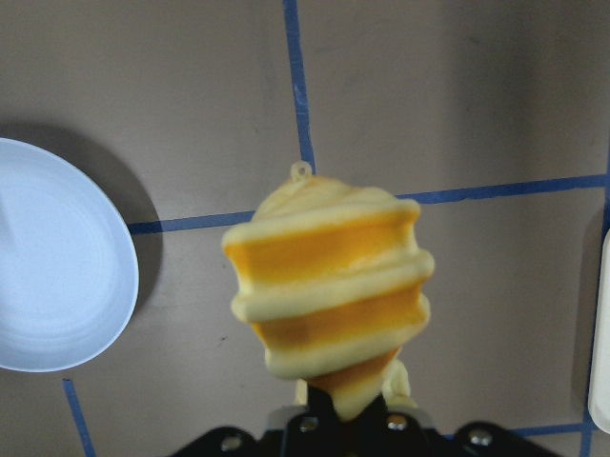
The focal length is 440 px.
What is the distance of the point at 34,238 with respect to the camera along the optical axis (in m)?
0.37

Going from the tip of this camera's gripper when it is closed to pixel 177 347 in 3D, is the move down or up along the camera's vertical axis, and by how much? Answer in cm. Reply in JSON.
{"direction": "down", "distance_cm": 5.0}

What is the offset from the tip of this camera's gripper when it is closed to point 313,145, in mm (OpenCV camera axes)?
(-7, -122, 183)

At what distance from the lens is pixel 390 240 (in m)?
0.12

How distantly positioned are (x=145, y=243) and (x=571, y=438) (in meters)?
0.44

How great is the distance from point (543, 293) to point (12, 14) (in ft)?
1.54

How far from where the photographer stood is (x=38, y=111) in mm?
339

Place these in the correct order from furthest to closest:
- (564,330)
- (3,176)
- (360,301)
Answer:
(564,330)
(3,176)
(360,301)

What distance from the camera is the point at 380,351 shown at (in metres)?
0.12

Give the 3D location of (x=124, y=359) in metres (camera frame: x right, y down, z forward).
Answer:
(-0.166, 0.119, 0.403)

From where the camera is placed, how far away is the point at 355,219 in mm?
117

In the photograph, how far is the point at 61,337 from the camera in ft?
1.28

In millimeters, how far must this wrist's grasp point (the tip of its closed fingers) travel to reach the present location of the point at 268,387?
269

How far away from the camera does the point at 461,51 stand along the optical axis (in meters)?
0.32

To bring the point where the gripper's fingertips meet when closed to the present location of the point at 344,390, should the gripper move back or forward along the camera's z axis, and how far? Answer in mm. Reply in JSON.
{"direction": "back", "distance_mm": 37}

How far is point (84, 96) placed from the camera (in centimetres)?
33.5

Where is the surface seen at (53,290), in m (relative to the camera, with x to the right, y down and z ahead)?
(-0.218, 0.054, 0.382)

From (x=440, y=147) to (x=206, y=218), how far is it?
194mm

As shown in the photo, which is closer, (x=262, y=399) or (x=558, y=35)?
(x=558, y=35)

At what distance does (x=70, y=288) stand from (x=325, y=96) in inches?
10.59

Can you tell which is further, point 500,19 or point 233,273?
point 233,273

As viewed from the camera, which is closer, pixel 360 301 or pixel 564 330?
pixel 360 301

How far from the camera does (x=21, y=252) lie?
14.60 inches

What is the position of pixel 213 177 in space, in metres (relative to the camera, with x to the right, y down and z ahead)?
(-0.074, -0.040, 0.352)

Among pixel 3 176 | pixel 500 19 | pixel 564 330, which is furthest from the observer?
pixel 564 330

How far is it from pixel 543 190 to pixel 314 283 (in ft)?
1.00
